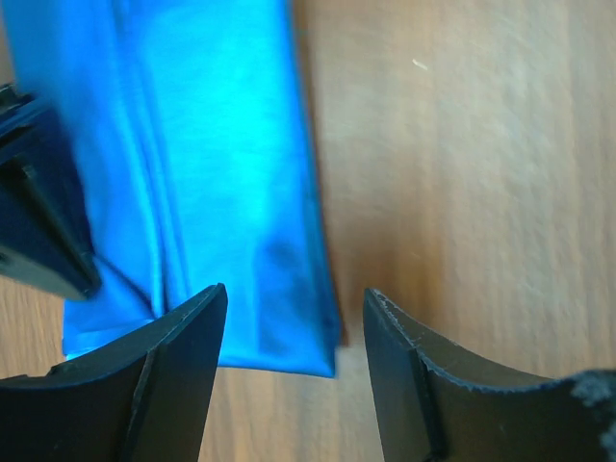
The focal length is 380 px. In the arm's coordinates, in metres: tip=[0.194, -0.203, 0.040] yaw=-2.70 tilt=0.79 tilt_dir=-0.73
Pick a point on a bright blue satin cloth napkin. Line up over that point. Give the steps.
Bright blue satin cloth napkin: at (174, 95)
Going straight down, the gripper lands at: (315, 281)
Offset right in the picture: about -0.071 m
Offset up in the picture: about 0.087 m
Picture right, in the arm's axes = (cos(yaw), sin(yaw)) = (cos(-2.70), sin(-2.70)) = (-0.904, -0.427)
Picture up, in the arm's axes = (-sin(yaw), cos(yaw)) = (0.427, -0.904)
Move = offset right * picture right + offset up * picture up = -0.071 * (-0.904, -0.427) + 0.087 * (0.427, -0.904) = (0.101, -0.048) m
New position = tip + move = (0.194, -0.203) + (0.101, -0.048) = (0.295, -0.251) m
Distance to move = sqrt(0.101^2 + (-0.048)^2) = 0.112 m
Lined up before the move (within 0.02 m)? 0.112 >= 0.02, so no
